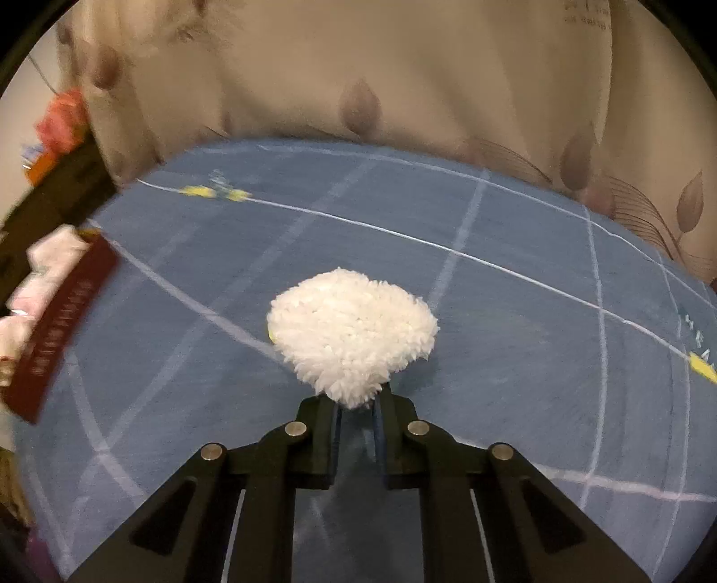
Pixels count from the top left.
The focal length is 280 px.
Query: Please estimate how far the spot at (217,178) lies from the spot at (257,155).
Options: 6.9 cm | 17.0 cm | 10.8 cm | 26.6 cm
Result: 6.9 cm
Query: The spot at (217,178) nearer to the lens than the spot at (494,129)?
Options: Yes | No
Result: No
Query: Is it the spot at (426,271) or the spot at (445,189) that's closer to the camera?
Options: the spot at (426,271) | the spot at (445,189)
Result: the spot at (426,271)
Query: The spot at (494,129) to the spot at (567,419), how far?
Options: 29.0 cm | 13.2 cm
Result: 29.0 cm
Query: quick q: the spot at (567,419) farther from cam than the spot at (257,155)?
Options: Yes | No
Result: No
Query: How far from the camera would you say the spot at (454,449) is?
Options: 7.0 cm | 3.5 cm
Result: 7.0 cm
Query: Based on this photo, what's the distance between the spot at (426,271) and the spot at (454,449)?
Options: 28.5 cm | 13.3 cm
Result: 13.3 cm
